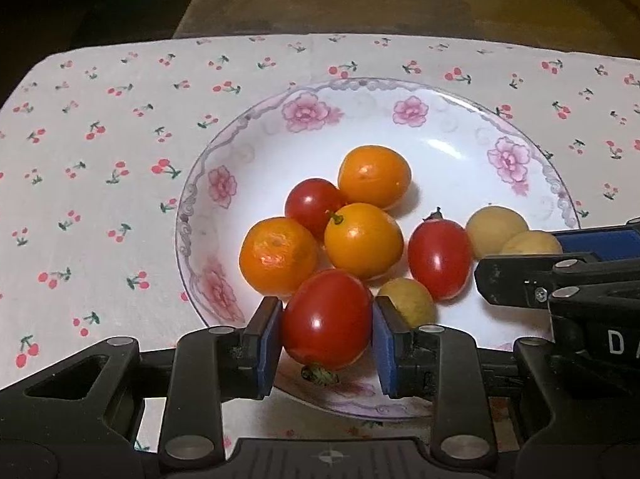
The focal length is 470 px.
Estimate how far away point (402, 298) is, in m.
0.182
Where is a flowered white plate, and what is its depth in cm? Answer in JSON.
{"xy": [232, 149], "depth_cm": 23.4}
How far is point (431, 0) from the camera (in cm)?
42.1
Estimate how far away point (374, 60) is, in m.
0.319
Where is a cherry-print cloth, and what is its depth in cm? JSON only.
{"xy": [69, 187], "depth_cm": 25.0}
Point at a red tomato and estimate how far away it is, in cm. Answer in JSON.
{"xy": [327, 319], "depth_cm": 13.7}
